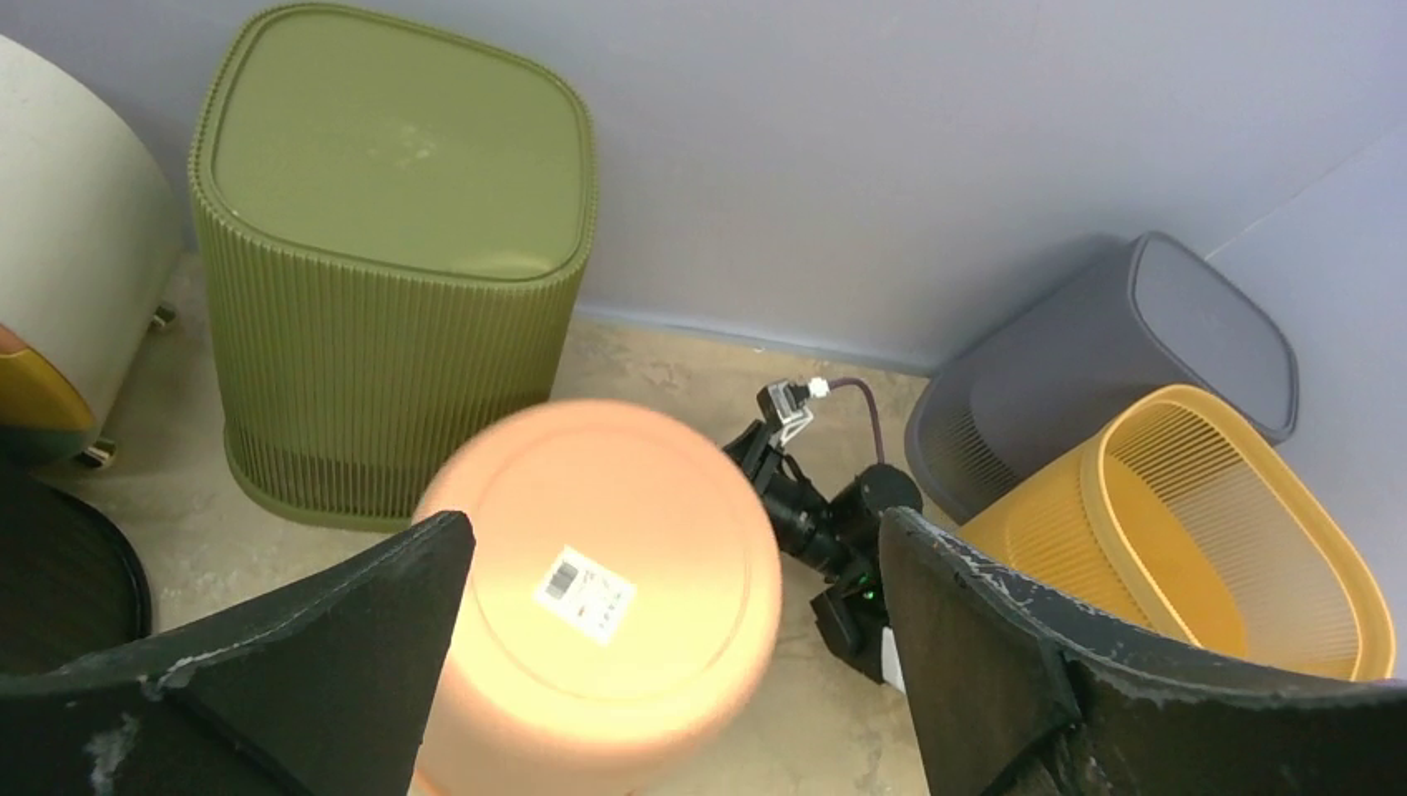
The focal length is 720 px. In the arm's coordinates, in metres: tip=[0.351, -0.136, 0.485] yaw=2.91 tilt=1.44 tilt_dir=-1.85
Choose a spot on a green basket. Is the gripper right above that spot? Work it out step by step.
Green basket: pixel (394, 165)
Going straight down, the gripper lands at: (501, 710)
Offset right in the picture ≈ -0.109 m
Offset up in the picture ≈ 0.254 m
Picture right, in the arm's axes = (cos(yaw), sin(yaw)) = (cos(2.91), sin(2.91)) = (-0.973, 0.230)
Picture up, in the arm's axes = (-sin(yaw), cos(yaw)) = (-0.230, -0.973)
Move = offset right * picture right + offset up * picture up = -0.109 * (-0.973, 0.230) + 0.254 * (-0.230, -0.973) = (0.048, -0.272) m
Target = tip + move = (0.351, -0.136) + (0.048, -0.272) = (0.399, -0.408) m
Distance to move = sqrt(0.048^2 + (-0.272)^2) = 0.276 m
Lined up (within 0.02 m)? 0.276 >= 0.02, so no
